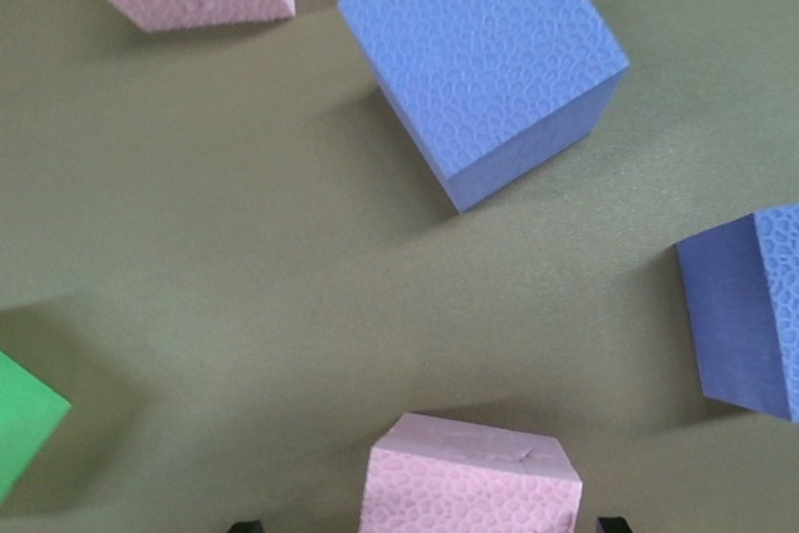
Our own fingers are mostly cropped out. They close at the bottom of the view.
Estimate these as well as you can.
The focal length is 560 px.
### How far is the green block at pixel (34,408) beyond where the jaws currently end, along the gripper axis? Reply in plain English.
The green block at pixel (34,408) is 50 millimetres ahead.

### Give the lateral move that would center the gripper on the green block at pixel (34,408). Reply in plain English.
That's 152 millimetres to the left.

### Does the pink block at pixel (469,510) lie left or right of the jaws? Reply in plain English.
Pretty sure it's right.

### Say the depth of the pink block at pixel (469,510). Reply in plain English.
The camera is 157 millimetres from the pink block at pixel (469,510).

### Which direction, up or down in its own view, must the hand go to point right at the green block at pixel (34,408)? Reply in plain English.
Up, as the camera sees it.

